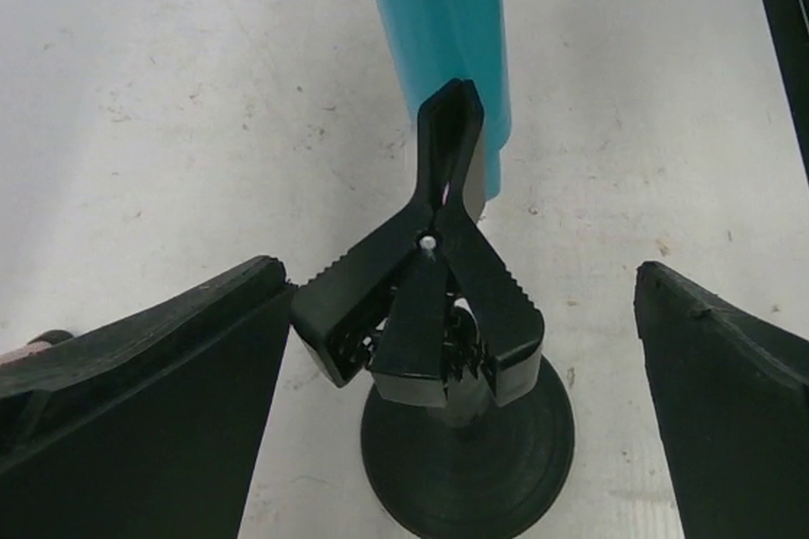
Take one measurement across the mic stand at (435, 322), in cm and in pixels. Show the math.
Actual size ≈ 4.5 cm
Edges: (317, 357), (525, 296)
Apparent size = √((525 - 317)² + (357 - 296)²) = 217 px
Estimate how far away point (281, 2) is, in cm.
47.2
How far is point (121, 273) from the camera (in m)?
0.372
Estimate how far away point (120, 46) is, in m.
0.455
